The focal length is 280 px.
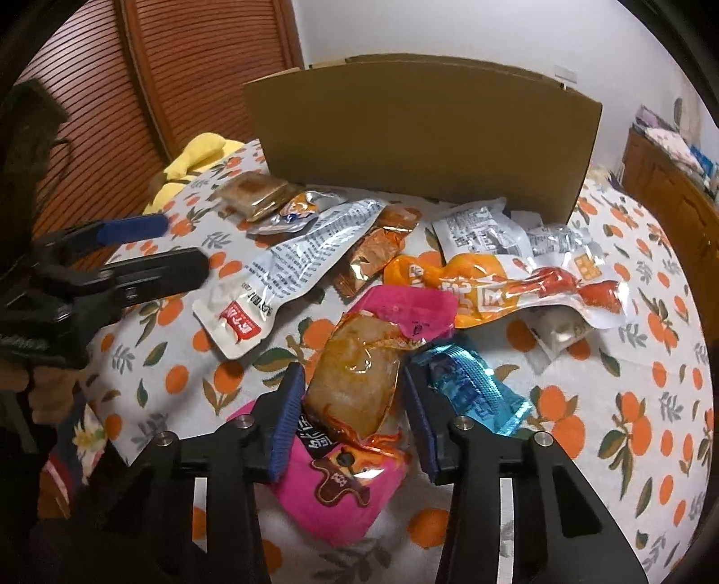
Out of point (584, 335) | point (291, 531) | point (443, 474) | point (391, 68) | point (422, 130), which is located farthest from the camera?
point (422, 130)

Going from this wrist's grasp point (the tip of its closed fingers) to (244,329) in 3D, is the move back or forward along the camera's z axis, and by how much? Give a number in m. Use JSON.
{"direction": "forward", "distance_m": 0.026}

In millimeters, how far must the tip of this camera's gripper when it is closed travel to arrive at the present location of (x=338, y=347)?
27

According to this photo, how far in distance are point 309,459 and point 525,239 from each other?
18.4 cm

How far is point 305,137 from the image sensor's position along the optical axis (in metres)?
0.223

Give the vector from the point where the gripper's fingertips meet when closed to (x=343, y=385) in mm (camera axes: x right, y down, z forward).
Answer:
(-4, -4, -31)

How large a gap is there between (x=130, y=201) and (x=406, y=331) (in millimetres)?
861

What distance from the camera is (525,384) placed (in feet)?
0.395

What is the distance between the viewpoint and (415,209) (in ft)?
0.727

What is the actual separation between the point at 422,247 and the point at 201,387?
17.4 centimetres

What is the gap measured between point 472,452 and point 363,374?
0.051 meters

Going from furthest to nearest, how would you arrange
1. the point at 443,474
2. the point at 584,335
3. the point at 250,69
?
1. the point at 250,69
2. the point at 584,335
3. the point at 443,474

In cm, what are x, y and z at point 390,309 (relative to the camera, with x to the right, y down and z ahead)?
(1.7, 0.5, 12.4)

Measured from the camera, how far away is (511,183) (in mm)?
180

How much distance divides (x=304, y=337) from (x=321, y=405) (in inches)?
2.59

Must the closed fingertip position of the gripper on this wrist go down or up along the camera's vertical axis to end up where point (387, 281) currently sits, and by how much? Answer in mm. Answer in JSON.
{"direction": "up", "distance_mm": 46}

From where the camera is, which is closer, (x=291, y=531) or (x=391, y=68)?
(x=291, y=531)

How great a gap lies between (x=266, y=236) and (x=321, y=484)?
7.67 inches

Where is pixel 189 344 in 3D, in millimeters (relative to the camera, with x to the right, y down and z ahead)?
(-110, 32, 163)

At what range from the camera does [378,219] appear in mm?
192

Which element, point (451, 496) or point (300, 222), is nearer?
point (451, 496)

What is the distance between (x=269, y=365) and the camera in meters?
0.148

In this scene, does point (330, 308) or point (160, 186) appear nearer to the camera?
point (330, 308)

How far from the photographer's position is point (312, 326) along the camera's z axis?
6.33 inches

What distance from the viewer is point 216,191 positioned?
10.18 inches

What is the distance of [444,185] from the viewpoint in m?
0.211

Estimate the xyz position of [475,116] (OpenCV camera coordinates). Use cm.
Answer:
(8.7, -12.8, 15.1)
